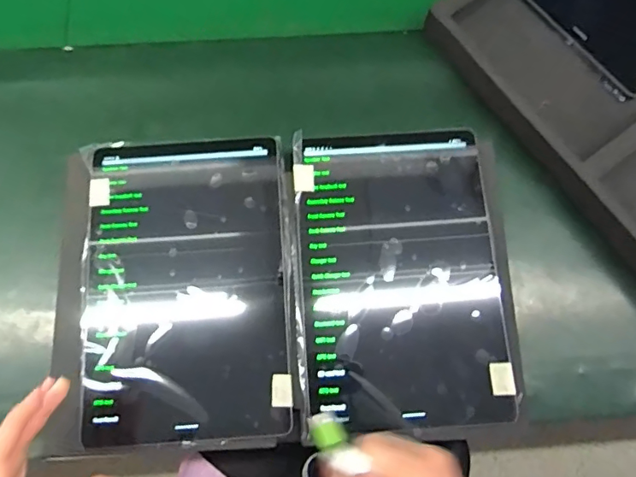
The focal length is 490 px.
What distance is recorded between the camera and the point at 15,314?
442 millimetres

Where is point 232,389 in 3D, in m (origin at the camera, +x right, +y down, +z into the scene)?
(-0.069, 0.121, 0.395)

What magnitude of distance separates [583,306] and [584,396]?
0.255 feet

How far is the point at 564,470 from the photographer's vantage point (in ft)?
3.69

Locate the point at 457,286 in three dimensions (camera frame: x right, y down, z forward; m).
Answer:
(0.117, 0.040, 0.409)

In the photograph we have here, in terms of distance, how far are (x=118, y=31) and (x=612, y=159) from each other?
0.50 meters

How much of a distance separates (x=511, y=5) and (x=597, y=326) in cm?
32.6

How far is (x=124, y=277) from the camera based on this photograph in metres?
0.42

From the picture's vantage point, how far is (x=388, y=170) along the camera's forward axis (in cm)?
44.0

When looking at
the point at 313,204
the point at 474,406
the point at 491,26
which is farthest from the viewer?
the point at 491,26

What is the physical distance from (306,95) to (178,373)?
0.30m

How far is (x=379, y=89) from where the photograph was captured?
511 mm

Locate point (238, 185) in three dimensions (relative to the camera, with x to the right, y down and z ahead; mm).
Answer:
(-71, -47, 435)

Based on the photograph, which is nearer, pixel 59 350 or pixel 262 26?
pixel 59 350

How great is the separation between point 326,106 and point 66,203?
0.27m

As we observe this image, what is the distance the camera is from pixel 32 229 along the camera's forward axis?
17.74 inches

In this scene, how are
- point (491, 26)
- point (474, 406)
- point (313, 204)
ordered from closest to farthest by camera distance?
point (474, 406) < point (313, 204) < point (491, 26)

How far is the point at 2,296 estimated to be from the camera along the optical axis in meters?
0.44

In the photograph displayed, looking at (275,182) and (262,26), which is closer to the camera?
(275,182)

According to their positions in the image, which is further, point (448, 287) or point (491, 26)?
point (491, 26)

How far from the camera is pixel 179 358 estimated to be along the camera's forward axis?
400mm

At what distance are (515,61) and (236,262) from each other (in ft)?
1.12

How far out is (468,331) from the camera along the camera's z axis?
0.41 metres
